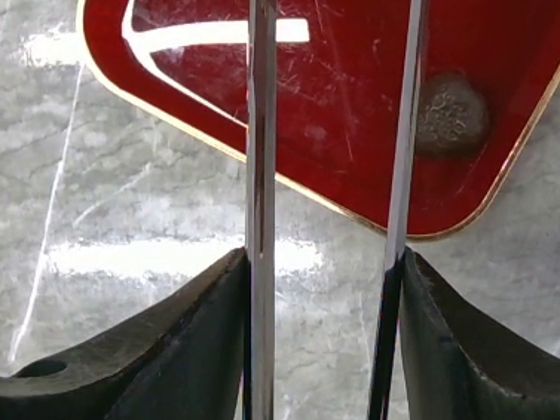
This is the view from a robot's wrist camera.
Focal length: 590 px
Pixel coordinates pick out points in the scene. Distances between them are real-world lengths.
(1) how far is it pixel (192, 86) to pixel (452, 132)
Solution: 10.4 cm.
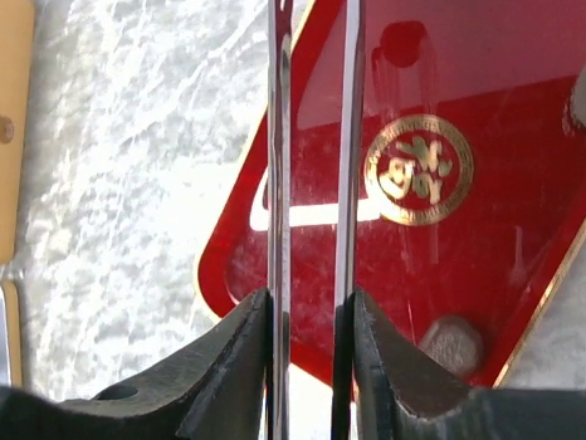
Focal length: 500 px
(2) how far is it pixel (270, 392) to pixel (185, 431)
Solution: 7.2 cm.
